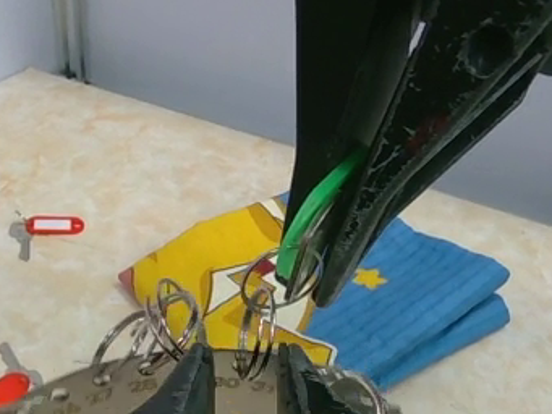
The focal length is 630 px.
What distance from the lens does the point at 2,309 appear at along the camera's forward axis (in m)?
0.445

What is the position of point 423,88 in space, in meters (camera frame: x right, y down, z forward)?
(0.026, -0.021, 0.119)

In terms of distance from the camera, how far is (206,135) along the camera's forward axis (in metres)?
0.712

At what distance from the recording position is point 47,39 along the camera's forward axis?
32.73 inches

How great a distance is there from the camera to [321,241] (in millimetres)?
142

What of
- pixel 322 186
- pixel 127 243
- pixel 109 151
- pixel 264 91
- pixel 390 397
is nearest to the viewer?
pixel 322 186

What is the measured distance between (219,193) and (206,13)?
0.860ft

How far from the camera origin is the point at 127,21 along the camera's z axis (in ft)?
2.672

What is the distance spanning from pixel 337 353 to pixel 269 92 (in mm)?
438

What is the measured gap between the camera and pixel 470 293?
46.7 centimetres

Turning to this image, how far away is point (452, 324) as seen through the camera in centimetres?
46.4

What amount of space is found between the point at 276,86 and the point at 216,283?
14.69 inches

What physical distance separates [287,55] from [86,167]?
0.270 metres

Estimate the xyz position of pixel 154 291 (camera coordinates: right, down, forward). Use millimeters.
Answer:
(-88, 62, 450)

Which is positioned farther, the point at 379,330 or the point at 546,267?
the point at 546,267

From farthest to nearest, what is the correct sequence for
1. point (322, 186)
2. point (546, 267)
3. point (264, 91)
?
point (264, 91) > point (546, 267) > point (322, 186)

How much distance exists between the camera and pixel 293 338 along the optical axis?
1.387ft

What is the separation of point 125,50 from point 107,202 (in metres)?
0.327

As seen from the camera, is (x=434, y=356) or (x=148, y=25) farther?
(x=148, y=25)

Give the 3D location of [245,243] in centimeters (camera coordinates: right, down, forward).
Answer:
(-2.5, 2.9, 49.7)

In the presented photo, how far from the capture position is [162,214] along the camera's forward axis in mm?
573

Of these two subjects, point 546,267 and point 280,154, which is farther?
point 280,154

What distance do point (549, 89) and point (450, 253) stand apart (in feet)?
0.819
